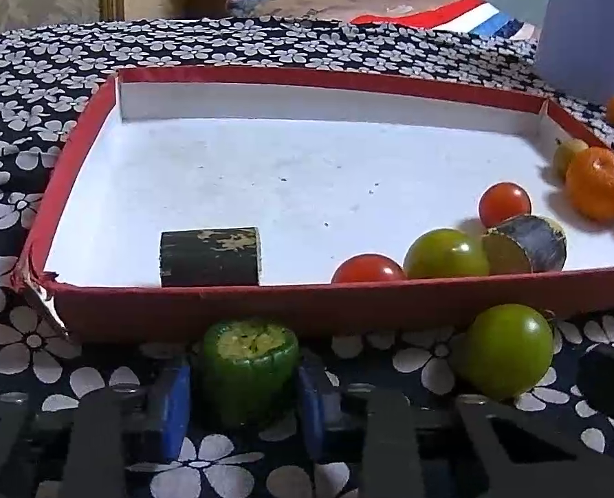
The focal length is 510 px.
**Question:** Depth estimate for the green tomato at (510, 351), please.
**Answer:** 6.4 in

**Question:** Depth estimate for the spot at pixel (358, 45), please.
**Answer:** 21.2 in

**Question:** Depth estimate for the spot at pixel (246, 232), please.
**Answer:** 7.0 in

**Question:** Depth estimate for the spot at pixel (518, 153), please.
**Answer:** 13.4 in

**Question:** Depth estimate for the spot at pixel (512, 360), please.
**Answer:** 6.4 in

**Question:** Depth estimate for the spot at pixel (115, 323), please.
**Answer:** 6.1 in

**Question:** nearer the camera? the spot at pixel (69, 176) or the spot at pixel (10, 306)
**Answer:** the spot at pixel (10, 306)

